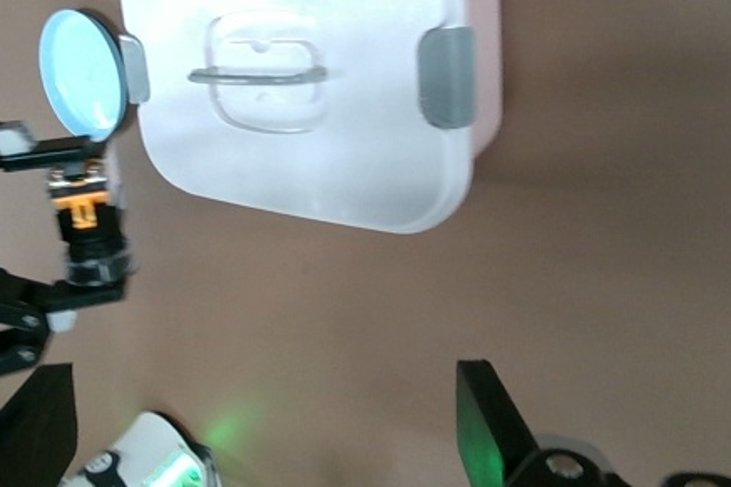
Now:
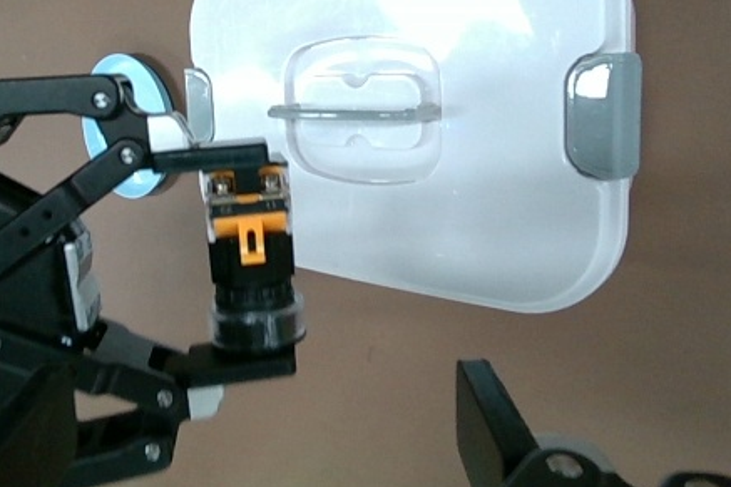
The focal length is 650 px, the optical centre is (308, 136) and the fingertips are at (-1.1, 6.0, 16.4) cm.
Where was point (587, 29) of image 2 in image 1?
[431, 8]
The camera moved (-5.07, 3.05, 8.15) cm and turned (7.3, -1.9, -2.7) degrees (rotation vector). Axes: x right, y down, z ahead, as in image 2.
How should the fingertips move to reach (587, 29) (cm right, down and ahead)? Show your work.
Same point in image 1: (431, 8)
Lens distortion: small
With the camera's turn undone = (431, 8) rotated by (-7.3, 1.9, 2.7) degrees = (455, 98)
Shift in x = 455 - 587 = -132 px
Pixels from centre = 455 - 308 = 147 px
Depth = (focal length × move right - pixels from centre × move ahead) / shift = (650 × (-5.07) - 147 × 8.15) / (-132) = (-3295.5 - 1198.05) / (-132) = -4493.55 / (-132) = 34.0 cm
Right of the camera ≈ 14.8 cm
Down from the camera ≈ -5.7 cm
From the fingertips = (right, down, depth) - fingertips = (14.8, -5.7, 34.0) - (-1.1, 6.0, 16.4) = (15.9, -11.7, 17.6) cm
Between the fingers? no
